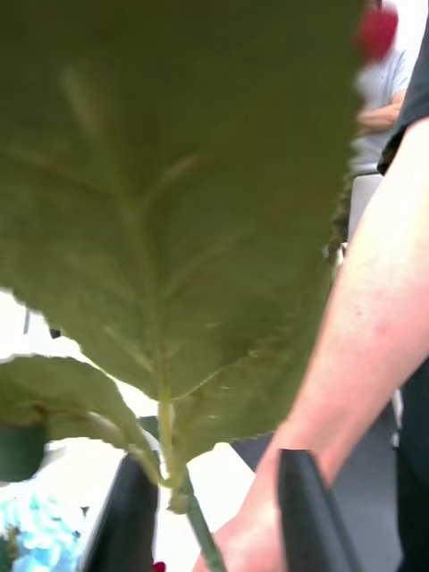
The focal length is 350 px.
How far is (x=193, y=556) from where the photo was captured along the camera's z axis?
0.440 metres

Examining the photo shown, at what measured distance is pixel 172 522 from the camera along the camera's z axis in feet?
1.584

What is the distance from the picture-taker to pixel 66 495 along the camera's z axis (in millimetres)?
534

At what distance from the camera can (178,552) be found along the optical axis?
0.446 meters

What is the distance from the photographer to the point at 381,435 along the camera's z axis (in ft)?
4.762

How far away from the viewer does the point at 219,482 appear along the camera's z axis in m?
0.532

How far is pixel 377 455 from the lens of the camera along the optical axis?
1.368m

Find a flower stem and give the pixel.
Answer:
[199,527]

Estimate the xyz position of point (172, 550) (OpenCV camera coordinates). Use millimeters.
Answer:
(-49, 341, 449)

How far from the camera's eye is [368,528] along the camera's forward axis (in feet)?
3.675
